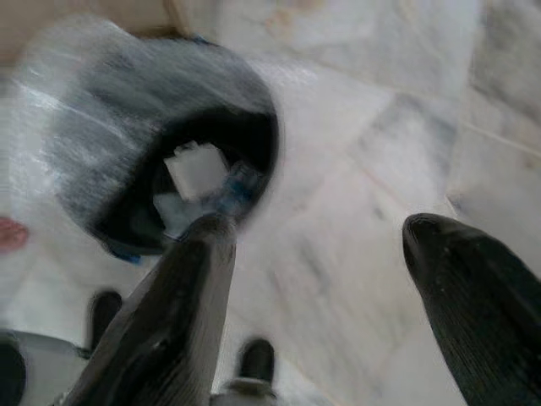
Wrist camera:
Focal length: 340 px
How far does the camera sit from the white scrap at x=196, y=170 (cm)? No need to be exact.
67
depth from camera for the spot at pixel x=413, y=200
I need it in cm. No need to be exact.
69
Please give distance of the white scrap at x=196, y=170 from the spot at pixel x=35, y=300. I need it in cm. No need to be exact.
41
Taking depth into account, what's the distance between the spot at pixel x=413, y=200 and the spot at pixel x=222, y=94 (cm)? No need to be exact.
45
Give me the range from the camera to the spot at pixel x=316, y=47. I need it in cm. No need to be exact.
76
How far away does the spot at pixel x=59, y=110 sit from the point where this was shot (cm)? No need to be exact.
40
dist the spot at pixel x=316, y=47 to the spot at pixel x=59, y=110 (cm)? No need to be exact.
56
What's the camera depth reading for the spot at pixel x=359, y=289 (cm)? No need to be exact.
66
